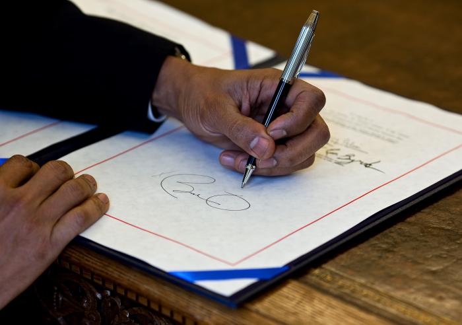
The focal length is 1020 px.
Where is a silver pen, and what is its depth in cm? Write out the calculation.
Pixel: (287, 80)
Edges: (241, 185), (316, 11)
Size in the image = √((316 − 241)² + (185 − 11)²) = 189 px
True size ≈ 14.2 cm
Depth = focal length × true size / size in the image = 1020 × 14.2 / 189 = 76.6 cm
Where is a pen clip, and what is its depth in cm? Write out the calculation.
Pixel: (303, 60)
Edges: (296, 77), (313, 35)
Size in the image = √((313 − 296)² + (77 − 35)²) = 45 px
True size ≈ 3.5 cm
Depth = focal length × true size / size in the image = 1020 × 3.5 / 45 = 79.3 cm
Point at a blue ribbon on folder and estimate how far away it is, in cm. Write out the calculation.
Pixel: (231, 274)
Edges: (169, 273), (288, 269)
Size in the image = √((288 − 169)² + (273 − 269)²) = 119 px
True size ≈ 7.5 cm
Depth = focal length × true size / size in the image = 1020 × 7.5 / 119 = 64.3 cm
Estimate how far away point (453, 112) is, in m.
0.89
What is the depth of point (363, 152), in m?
0.82
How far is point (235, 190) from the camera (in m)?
0.75
